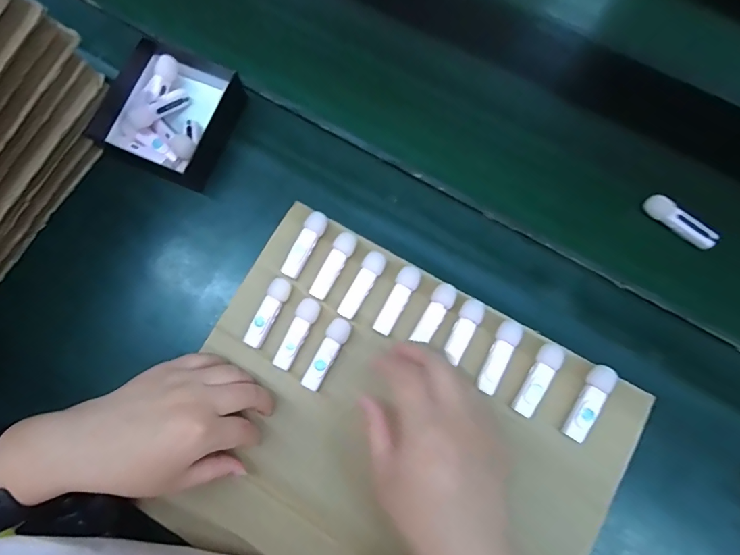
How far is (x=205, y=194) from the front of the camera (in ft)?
1.323

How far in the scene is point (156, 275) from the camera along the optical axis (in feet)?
1.276

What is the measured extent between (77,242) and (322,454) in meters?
0.307

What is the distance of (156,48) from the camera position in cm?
40.3

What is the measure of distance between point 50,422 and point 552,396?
385 mm

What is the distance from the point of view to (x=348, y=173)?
419 mm

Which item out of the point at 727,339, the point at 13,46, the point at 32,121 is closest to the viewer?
the point at 13,46

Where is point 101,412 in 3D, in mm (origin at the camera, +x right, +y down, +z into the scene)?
(-182, 92, 272)

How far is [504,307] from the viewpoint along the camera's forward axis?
1.260ft

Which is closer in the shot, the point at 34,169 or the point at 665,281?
the point at 34,169

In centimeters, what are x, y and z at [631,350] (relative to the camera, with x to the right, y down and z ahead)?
(21.9, 6.2, 38.6)

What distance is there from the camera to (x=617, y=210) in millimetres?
441

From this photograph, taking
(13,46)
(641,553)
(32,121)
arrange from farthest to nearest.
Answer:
1. (641,553)
2. (32,121)
3. (13,46)

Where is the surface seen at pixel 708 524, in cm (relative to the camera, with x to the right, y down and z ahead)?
(26.9, 19.8, 37.2)

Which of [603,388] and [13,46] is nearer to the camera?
[13,46]

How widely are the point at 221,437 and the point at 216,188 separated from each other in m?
0.235

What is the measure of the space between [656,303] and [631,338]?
5.3cm

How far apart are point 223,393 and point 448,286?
0.680ft

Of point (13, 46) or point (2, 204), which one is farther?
point (2, 204)

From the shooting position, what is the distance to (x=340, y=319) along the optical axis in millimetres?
370

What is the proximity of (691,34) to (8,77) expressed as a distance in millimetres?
724

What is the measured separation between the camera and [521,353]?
1.234 feet

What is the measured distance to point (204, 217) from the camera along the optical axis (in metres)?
0.401
